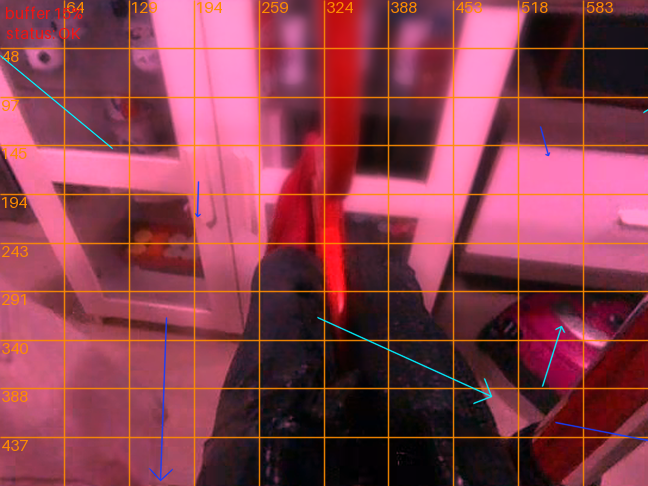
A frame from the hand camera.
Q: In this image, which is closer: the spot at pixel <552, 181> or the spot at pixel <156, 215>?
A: the spot at pixel <552, 181>
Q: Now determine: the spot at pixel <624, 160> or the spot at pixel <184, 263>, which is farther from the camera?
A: the spot at pixel <184, 263>
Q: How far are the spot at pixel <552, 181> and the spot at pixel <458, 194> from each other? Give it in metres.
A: around 0.123 m
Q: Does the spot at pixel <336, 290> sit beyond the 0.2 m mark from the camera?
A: nope
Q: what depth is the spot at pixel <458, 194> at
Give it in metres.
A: around 0.702 m
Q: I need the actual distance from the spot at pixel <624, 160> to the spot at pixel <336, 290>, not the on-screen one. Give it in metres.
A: around 0.670 m
